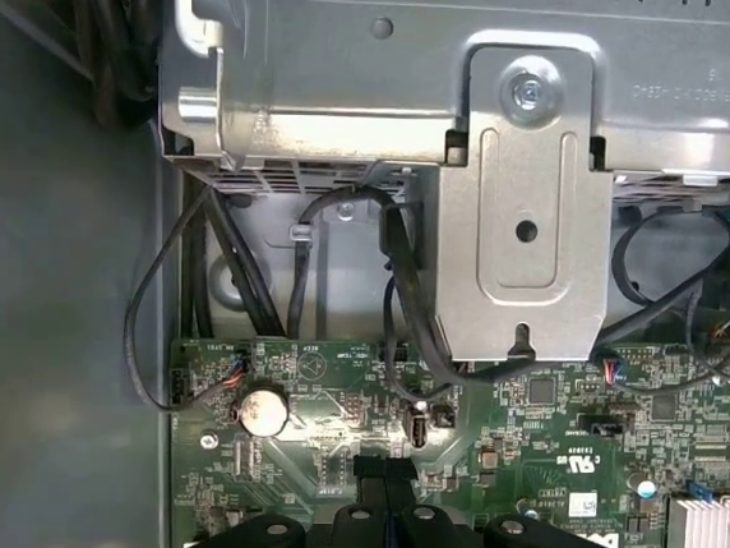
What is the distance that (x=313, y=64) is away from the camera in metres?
0.133

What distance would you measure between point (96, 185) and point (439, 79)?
0.103 meters

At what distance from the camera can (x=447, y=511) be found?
114 mm

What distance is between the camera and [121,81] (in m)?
0.126

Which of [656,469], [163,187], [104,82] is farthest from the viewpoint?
[656,469]

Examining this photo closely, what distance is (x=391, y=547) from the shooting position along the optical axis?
0.111 m

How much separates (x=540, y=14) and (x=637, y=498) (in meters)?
0.215

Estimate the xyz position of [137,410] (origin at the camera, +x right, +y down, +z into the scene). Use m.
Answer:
(-0.084, 0.050, 0.183)

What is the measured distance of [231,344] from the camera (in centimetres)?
21.6

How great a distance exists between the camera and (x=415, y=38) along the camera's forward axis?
0.135m

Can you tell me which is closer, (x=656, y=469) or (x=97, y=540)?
(x=97, y=540)

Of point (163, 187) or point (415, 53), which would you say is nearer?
point (415, 53)

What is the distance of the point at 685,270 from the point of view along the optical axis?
0.806 ft

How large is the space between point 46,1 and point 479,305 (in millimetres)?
130

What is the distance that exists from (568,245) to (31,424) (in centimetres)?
14.2

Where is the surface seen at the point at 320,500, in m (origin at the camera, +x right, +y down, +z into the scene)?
(-0.020, 0.101, 0.223)

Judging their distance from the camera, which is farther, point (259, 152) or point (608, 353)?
point (608, 353)

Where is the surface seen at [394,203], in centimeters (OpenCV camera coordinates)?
(0.9, -2.2, 15.7)

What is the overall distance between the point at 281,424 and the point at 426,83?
0.148 meters

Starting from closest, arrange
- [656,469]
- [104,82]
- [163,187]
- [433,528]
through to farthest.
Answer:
[433,528] → [104,82] → [163,187] → [656,469]

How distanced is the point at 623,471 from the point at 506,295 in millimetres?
152

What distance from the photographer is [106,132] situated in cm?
15.1

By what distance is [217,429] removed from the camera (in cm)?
21.7
